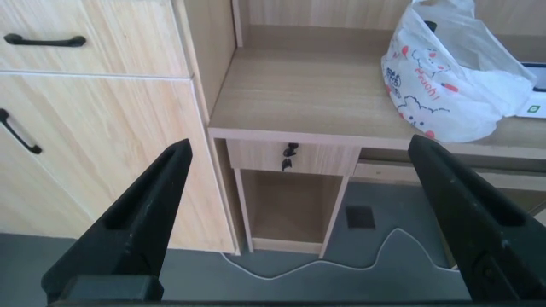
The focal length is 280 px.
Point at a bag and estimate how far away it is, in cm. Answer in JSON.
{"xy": [459, 84], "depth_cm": 47.3}
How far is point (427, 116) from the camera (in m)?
0.519
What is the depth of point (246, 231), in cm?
91.9
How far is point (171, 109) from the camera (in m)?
0.510
